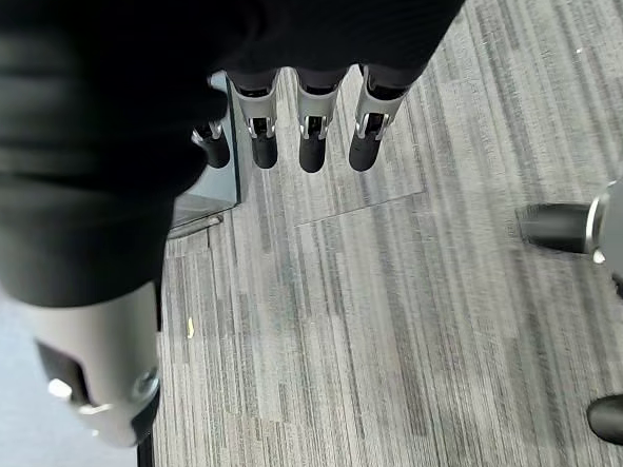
Q: Depth reading at the spot at (7, 397)? Answer in centimeters.
A: 79.2
Q: How much extra depth does the spot at (362, 188) have over the spot at (302, 23)? Answer in centimeters.
A: 64.3
Q: Between the spot at (101, 463) and the spot at (540, 362), how far is it? Answer in centimeters.
A: 116.9
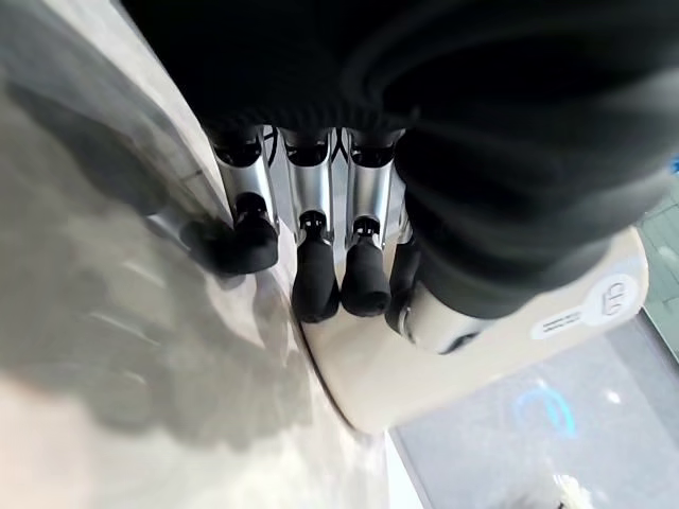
Q: Depth reading at the spot at (649, 416)? Answer in centimeters.
A: 40.0
Q: How much extra depth does the spot at (398, 360) have over the spot at (474, 296)? Answer in centimeters.
A: 9.3
Q: Between the spot at (674, 469) and the spot at (398, 360), how far is it? Answer in centimeters.
A: 47.2
